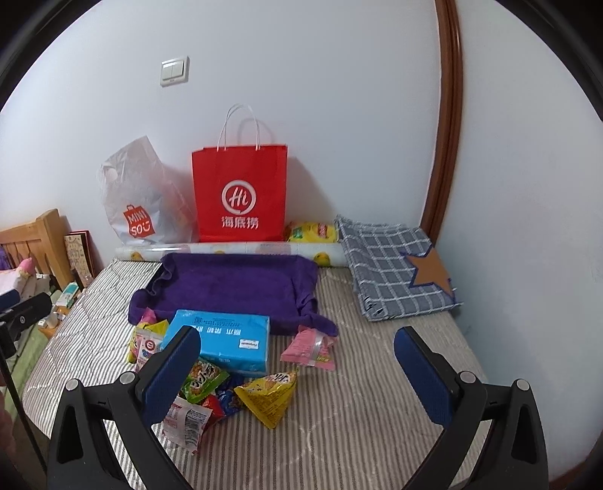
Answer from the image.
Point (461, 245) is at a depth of 54.4 centimeters.
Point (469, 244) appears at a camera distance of 50.8 centimeters.
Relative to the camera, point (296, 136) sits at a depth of 55.7 centimeters.
